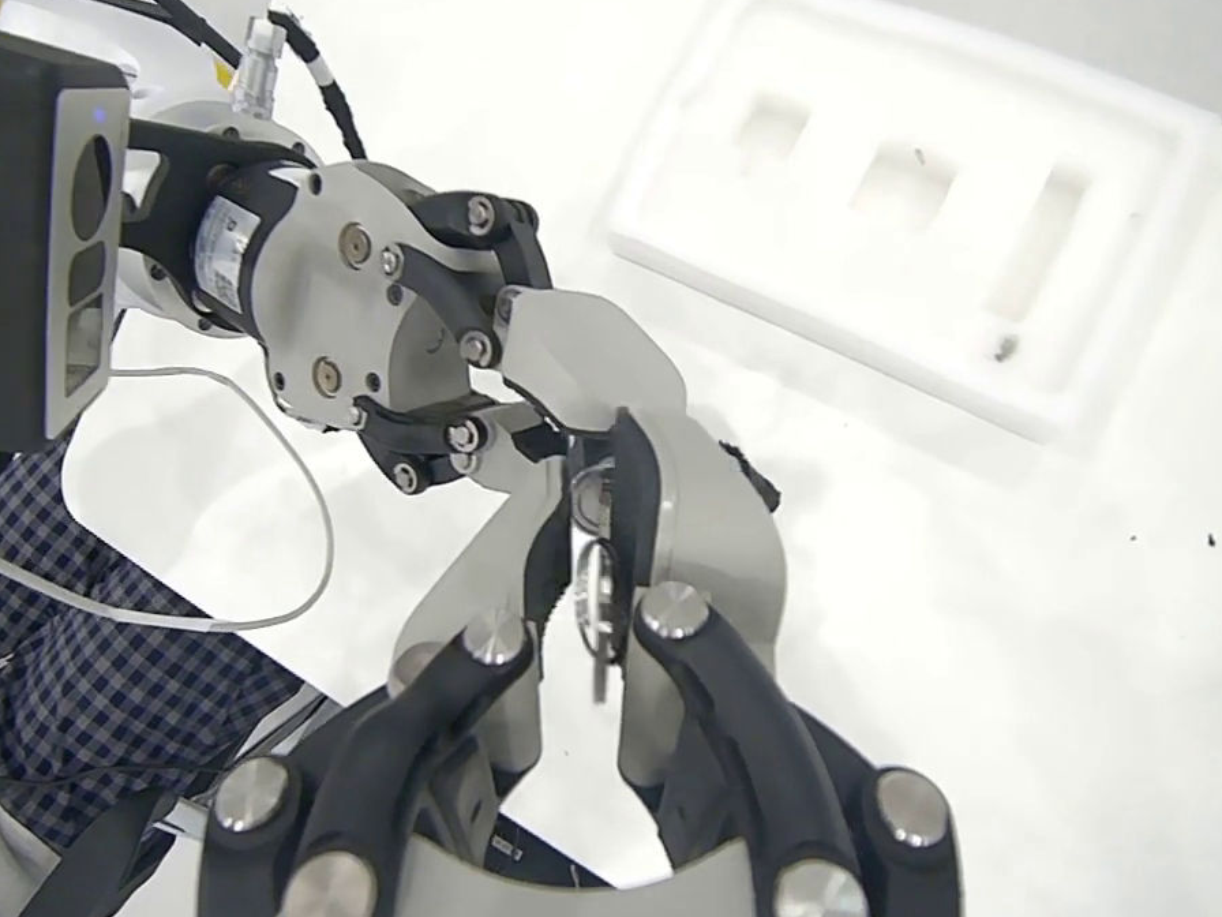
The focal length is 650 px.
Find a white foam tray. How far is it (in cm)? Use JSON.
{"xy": [951, 205], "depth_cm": 38.7}
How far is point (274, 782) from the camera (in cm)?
7.2
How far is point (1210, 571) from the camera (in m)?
0.357
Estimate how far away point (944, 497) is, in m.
0.399
